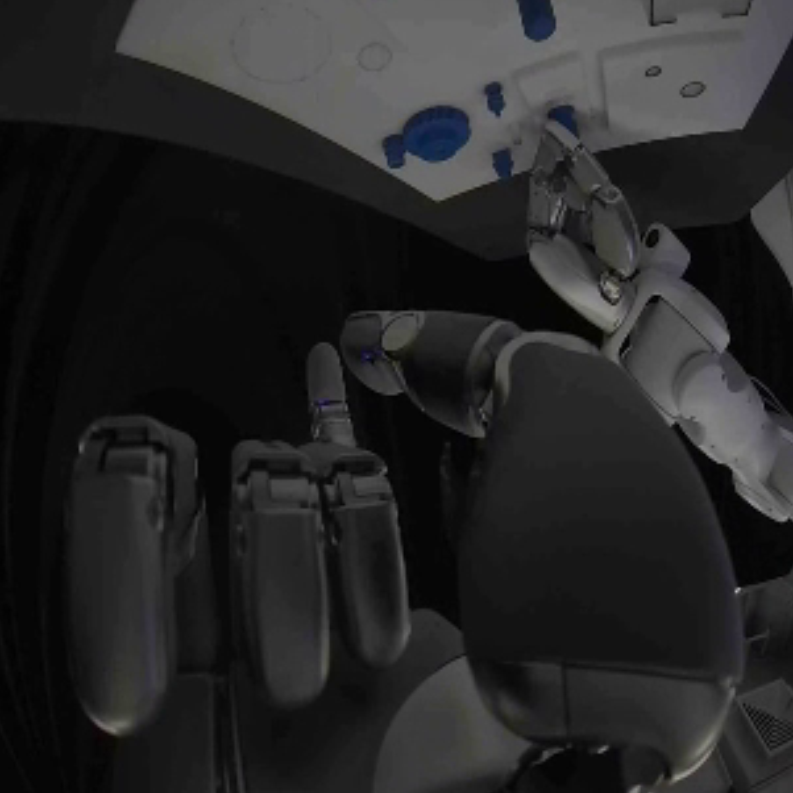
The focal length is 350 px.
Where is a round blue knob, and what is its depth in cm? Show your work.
Pixel: (438, 133)
Edge pixels: (437, 109), (437, 162)
Apparent span = 162 - 109 = 53 px
True span ≈ 4.2 cm
Depth = focal length * true span / apparent span = 350 * 4.2 / 53 = 27.7 cm
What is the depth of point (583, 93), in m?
0.228
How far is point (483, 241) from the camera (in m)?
0.669
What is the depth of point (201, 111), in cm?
20.1
